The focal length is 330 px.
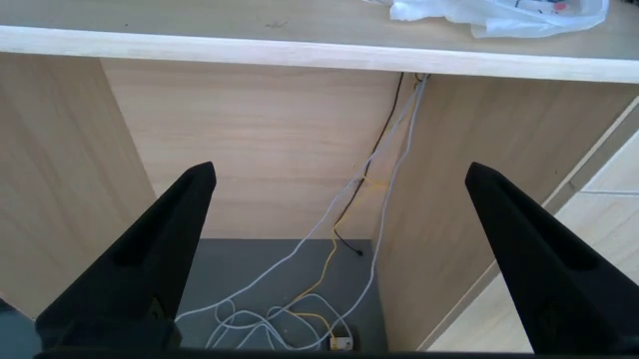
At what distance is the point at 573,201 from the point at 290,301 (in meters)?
0.812

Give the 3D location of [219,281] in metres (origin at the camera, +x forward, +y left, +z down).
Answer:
(1.051, 0.309, 0.292)

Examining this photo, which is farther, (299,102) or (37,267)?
(299,102)

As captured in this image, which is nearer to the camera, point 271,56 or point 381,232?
point 271,56

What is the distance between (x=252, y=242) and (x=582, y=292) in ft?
3.633

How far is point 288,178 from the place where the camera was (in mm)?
951

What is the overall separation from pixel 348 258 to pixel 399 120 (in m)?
0.525

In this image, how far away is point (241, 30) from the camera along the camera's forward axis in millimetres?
256

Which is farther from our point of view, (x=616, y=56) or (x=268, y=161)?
(x=268, y=161)

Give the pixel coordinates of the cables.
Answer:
(340, 215)

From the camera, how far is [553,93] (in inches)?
15.16

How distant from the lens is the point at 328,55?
0.259 m

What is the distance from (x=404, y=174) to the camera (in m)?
0.832

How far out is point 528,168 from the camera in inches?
16.92

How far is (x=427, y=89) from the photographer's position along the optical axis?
27.32 inches

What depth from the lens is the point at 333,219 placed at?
1097mm

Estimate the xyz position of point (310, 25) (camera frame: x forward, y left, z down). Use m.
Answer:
(0.266, 0.005, -0.133)

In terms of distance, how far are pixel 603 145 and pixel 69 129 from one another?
804mm
